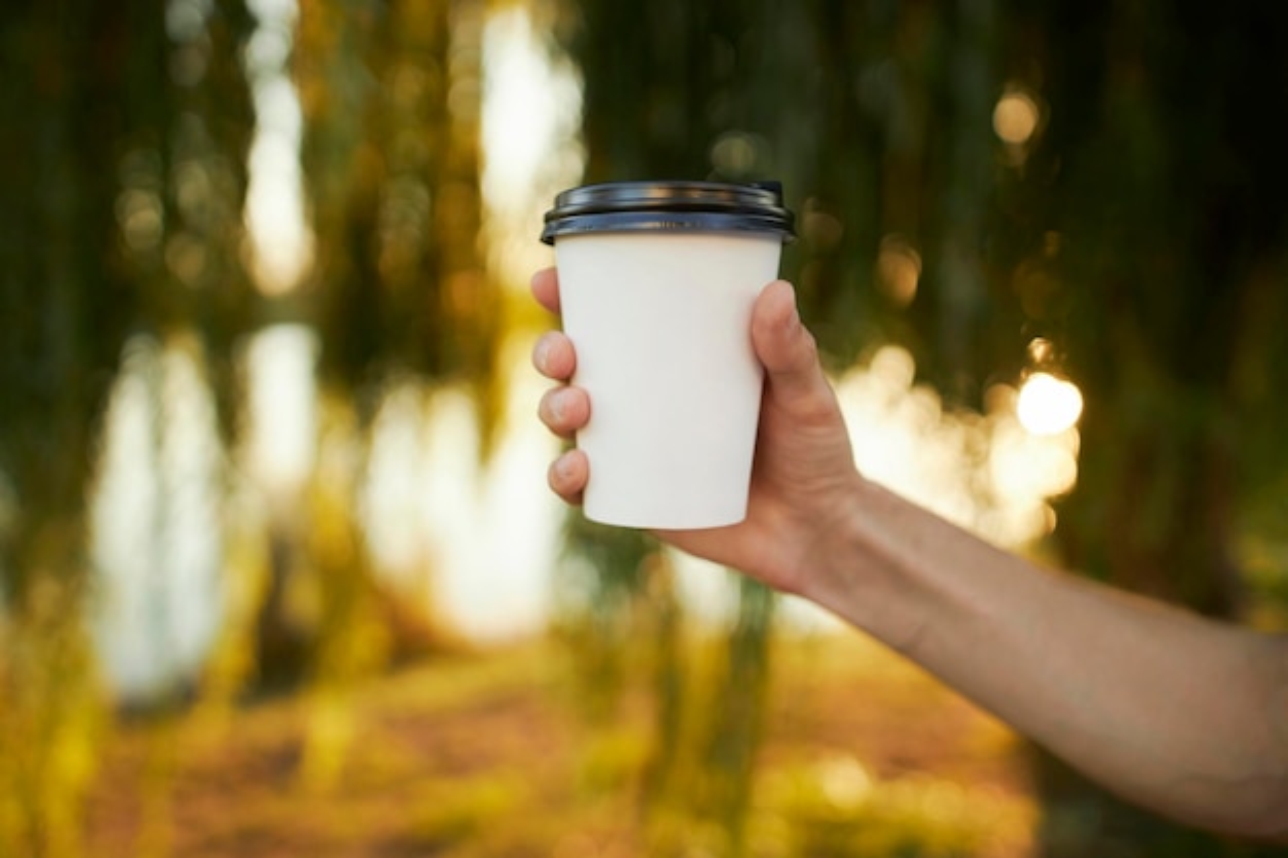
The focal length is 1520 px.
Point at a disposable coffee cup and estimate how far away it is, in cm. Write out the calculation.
Position in the image: (665, 342)
Endpoints: (665, 182), (665, 527)
Span in the image = 527 − 182 = 345 px
Physical span ≈ 12.0 cm
Distance = focal length × physical span / span in the image = 1520 × 12.0 / 345 = 52.9 cm
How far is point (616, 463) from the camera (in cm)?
54.5
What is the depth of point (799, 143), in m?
0.74
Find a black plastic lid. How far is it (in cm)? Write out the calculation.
Position in the image: (669, 208)
Endpoints: (546, 212), (786, 208)
Span in the image = √((786 − 546)² + (212 − 208)²) = 240 px
Physical span ≈ 8.0 cm
Distance = focal length × physical span / span in the image = 1520 × 8.0 / 240 = 50.7 cm
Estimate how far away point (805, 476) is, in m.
0.60
